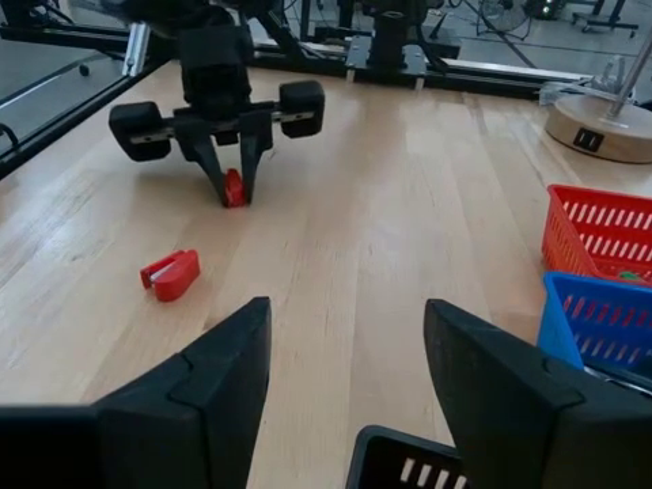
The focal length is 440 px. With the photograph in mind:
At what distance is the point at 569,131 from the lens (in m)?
0.551

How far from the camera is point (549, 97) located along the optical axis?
661mm

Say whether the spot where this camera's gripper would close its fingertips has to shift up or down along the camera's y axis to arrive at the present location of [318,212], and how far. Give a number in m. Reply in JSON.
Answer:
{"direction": "up", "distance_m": 0.046}

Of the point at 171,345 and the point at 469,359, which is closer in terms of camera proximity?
the point at 469,359

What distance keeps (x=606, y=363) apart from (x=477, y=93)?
54.3cm

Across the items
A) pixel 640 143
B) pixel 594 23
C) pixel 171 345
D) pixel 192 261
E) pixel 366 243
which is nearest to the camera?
pixel 171 345

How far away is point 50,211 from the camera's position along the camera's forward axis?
351mm

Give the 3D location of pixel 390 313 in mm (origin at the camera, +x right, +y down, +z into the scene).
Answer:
(43, 46, 299)

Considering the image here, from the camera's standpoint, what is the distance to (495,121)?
1.989 feet

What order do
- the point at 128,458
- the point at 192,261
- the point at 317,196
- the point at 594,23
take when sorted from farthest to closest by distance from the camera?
the point at 594,23, the point at 317,196, the point at 192,261, the point at 128,458

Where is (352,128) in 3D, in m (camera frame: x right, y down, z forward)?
(0.032, -0.143, 0.541)

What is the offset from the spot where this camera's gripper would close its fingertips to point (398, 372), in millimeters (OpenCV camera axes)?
(36, 57, 150)

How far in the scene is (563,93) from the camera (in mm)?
653

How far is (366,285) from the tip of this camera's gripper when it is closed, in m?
0.209

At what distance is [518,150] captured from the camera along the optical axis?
21.19 inches

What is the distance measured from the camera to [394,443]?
0.556 feet

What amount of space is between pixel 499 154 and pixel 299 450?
16.90 inches

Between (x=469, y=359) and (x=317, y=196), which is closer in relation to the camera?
(x=469, y=359)

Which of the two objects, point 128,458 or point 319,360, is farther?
point 319,360

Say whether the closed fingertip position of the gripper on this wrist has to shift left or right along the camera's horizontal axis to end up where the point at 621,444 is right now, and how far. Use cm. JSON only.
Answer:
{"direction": "right", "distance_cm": 2.6}

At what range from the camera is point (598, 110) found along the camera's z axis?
56.8cm

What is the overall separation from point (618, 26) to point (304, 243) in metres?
5.698

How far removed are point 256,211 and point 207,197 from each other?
0.049 meters

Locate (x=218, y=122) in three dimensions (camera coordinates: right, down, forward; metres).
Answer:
(-0.096, -0.108, 0.384)

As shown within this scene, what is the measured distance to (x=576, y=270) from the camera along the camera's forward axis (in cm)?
29.8

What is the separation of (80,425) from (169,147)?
0.419 m

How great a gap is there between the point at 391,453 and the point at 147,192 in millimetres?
312
